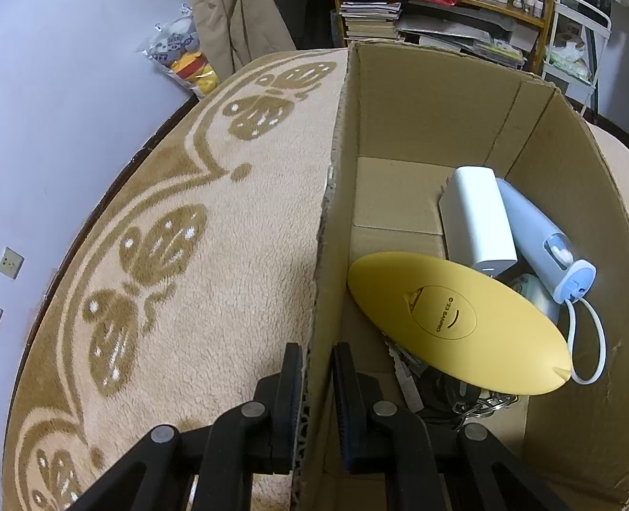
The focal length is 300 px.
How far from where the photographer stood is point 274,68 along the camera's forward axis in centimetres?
39.3

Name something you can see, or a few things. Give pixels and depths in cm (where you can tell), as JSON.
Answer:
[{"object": "white loop strap", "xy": [603, 344]}, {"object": "open brown cardboard box", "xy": [575, 213]}, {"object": "pale lilac wall", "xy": [34, 107]}, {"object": "hanging tan garment", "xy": [235, 17]}, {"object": "yellow oval plastic lid", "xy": [455, 318], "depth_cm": 13.3}, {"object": "white rectangular power bank", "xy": [477, 227], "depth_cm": 14.5}]

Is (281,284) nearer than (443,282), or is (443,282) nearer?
(443,282)

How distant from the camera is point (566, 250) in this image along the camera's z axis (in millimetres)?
110

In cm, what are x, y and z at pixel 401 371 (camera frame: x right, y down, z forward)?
(5.2, 6.9, 16.2)

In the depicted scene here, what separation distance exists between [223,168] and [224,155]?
2.2 centimetres

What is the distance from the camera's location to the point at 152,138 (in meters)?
0.975

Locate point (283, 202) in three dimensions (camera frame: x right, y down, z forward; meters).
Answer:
(-0.026, -0.044, 0.244)

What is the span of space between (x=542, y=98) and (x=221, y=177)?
286mm

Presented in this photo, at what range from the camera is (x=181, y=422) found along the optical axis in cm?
17.0

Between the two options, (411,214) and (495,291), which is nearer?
(495,291)

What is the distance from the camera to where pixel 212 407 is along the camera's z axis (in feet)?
0.568

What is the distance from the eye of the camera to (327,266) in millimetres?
94

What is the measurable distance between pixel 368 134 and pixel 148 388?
0.259 metres

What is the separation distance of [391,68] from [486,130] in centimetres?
8.6

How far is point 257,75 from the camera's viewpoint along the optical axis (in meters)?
0.388

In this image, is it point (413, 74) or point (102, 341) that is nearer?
point (413, 74)

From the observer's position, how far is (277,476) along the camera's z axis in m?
0.146
